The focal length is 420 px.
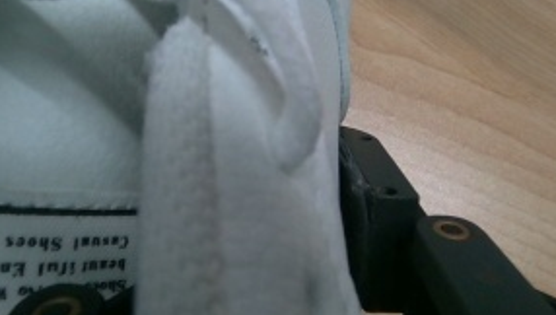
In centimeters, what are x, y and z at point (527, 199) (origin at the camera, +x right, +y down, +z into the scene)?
(8.9, 1.5, 15.3)

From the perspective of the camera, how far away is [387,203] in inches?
3.18

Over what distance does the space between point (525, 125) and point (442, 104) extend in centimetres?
3.3

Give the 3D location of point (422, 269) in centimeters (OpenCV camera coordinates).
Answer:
(2.4, 1.9, 7.2)

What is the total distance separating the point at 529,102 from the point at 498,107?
1.3 cm

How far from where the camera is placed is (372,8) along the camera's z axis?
0.155 meters

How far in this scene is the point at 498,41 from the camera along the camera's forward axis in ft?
0.529

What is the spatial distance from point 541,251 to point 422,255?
0.341 feet

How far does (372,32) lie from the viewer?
6.05 inches

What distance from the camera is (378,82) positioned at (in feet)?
0.495

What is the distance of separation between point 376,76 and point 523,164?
0.062 metres

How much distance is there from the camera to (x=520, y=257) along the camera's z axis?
149 millimetres

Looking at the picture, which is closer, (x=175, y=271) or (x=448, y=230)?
(x=175, y=271)

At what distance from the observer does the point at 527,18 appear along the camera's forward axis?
165mm

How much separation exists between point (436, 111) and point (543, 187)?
0.047 metres

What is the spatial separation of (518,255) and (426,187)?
0.039 meters

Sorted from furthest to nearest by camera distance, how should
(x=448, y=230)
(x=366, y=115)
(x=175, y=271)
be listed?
(x=366, y=115) > (x=448, y=230) > (x=175, y=271)

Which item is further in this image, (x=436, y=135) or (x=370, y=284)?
(x=436, y=135)

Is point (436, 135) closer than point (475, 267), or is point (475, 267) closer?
point (475, 267)

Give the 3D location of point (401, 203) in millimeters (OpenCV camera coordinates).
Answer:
(23, 9, 81)

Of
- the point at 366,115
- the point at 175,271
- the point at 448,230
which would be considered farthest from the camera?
the point at 366,115

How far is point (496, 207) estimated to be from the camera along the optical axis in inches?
5.91

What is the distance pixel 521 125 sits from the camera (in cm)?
15.7
